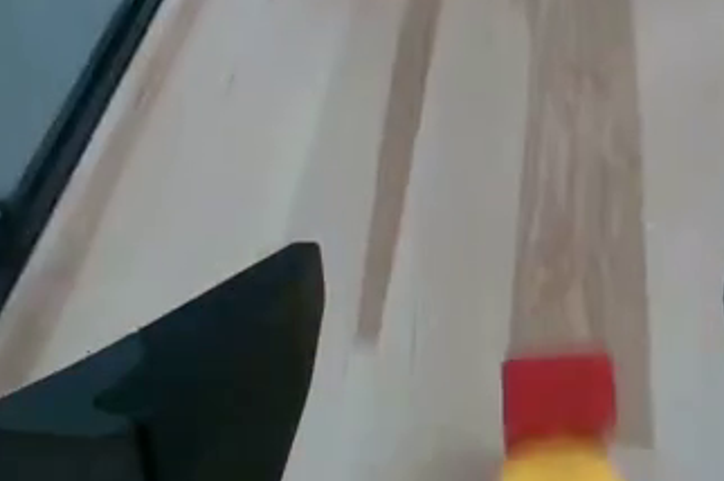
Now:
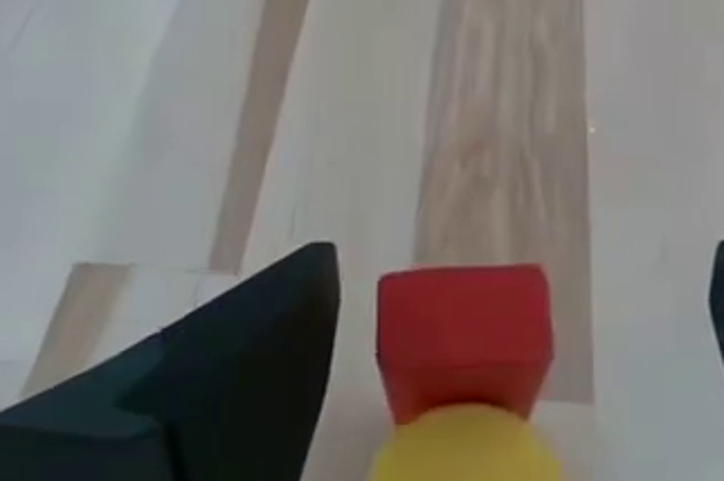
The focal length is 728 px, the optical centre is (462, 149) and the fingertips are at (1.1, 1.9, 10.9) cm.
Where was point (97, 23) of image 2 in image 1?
[255, 147]
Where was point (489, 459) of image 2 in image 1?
out of view
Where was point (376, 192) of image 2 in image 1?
[479, 288]
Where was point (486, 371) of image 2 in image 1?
[568, 417]
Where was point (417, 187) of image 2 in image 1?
[511, 284]
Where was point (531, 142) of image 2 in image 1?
[601, 244]
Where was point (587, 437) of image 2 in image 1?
[651, 474]
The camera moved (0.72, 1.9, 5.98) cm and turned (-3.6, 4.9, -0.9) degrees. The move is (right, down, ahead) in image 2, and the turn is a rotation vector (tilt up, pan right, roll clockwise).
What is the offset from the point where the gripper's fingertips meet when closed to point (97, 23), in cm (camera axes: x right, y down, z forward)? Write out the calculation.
In image 1: (255, 147)
Lens distortion: small
Corrected for the turn = (255, 147) rotated by (3.6, -4.9, 0.9) degrees = (186, 97)
Shift in x = 186 − 97 = 89 px
Pixels from centre = 186 − 462 = -276 px
Depth = (focal length × move right − pixels from centre × move ahead) / shift = (728 × 0.72 − (-276) × 5.98) / 89 = (524.16 − (-1650.48)) / 89 = 2174.64 / 89 = 24.4 cm
Right of the camera ≈ -12.4 cm
Down from the camera ≈ -4.3 cm
Offset = (right, down, depth) − fingertips = (-12.4, -4.3, 24.4) − (1.1, 1.9, 10.9) = (-13.5, -6.2, 13.5) cm
Would the fingertips close on that exact spot? no
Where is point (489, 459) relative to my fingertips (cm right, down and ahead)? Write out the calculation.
In image 1: out of view, so can't triangulate
Depth ≈ 10.4 cm
Right of the camera = (x − centre x) × depth / focal length = (489 − 462) × 10.4 / 728 = 0.4 cm
Down from the camera = (y − centre y) × depth / focal length = (459 − 149) × 10.4 / 728 = 4.4 cm
Offset = (right, down, depth) − fingertips = (0.4, 4.4, 10.4) − (1.1, 1.9, 10.9) = (-0.7, 2.5, -0.5) cm
Would the fingertips close on that exact spot? no
